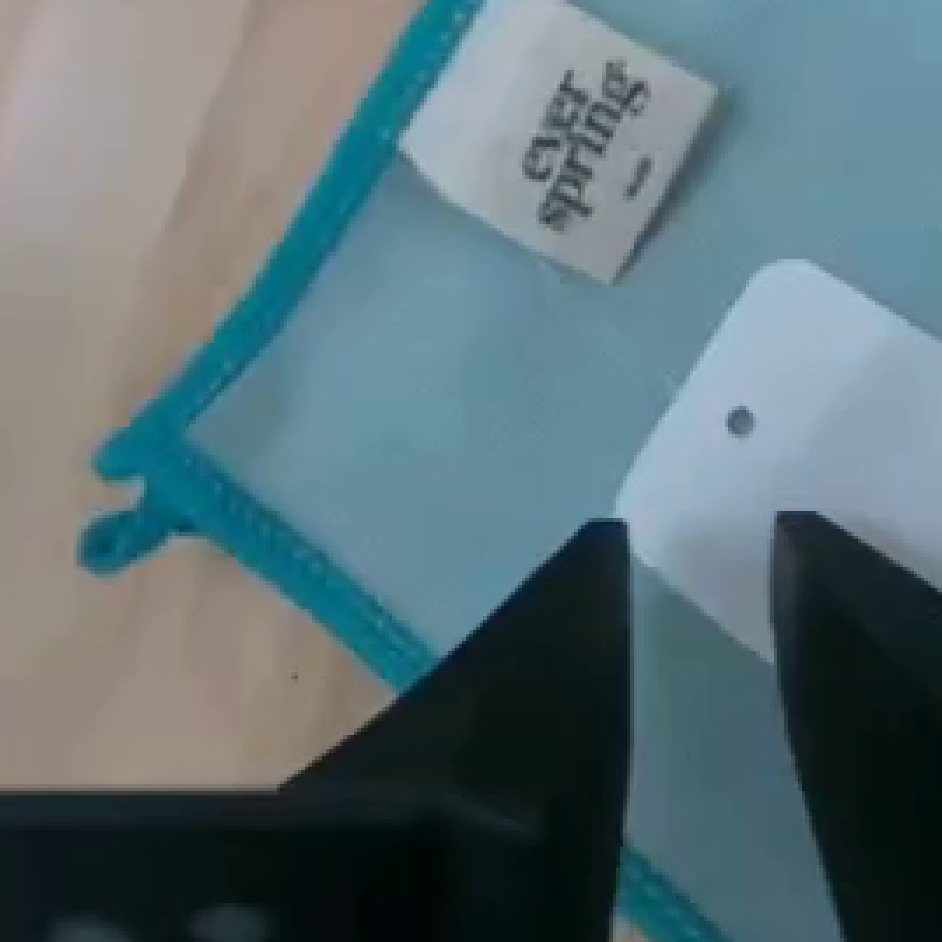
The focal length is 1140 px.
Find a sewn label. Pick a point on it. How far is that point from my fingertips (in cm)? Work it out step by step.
Where the fingertips would meet: pixel (693, 568), depth: about 11.0 cm
Sewn label: pixel (558, 117), depth: about 12.9 cm
Ahead = object depth - fingertip depth = 12.9 - 11.0 = 1.9 cm
Right of the fingertips: about -1.3 cm
Down from the fingertips: about -4.8 cm
Straight-line distance = sqrt(ahead^2 + right^2 + down^2) = sqrt(1.9^2 + (-1.3)^2 + (-4.8)^2) = 5.3 cm
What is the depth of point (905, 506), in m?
0.108
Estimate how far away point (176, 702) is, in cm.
14.7
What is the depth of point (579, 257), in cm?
12.6
